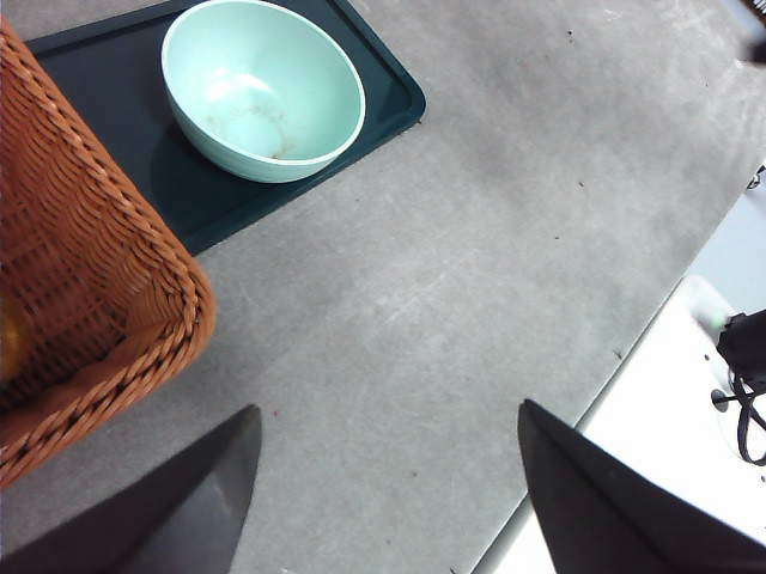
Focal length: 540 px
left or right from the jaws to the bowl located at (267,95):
left
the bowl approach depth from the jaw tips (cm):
30.9
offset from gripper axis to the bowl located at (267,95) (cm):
9.0 to the left and 6.4 up
